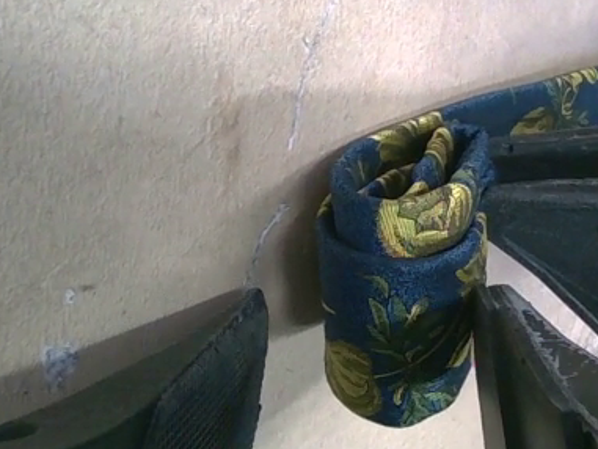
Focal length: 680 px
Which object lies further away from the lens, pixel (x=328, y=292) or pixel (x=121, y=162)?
pixel (x=328, y=292)
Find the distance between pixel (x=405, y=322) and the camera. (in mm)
138 millimetres
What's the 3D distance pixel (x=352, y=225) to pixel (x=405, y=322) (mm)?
23 millimetres
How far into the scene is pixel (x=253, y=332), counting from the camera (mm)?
131 millimetres
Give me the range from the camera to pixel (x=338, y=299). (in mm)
142 millimetres
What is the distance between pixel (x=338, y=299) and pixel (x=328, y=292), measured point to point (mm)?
3 millimetres
